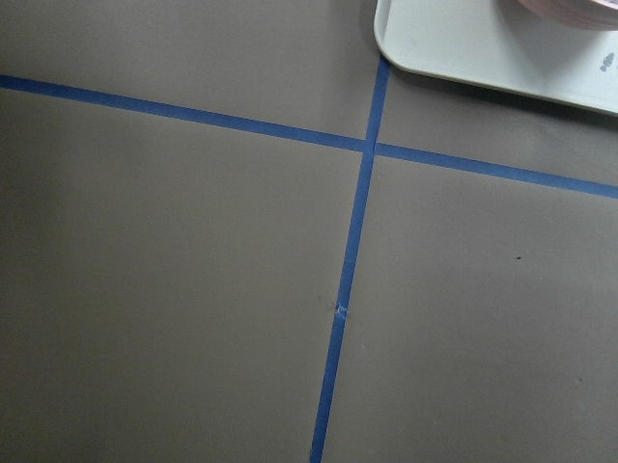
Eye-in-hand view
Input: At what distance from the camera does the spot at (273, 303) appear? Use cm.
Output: ~36.5 centimetres.
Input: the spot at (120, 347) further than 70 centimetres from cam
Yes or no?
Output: No.
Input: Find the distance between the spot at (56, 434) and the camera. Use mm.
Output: ~364 millimetres.
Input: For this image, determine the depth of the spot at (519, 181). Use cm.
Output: ~36.7 centimetres.
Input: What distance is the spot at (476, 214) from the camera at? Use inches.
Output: ~14.5 inches.
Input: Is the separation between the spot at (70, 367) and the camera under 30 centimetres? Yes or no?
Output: No.
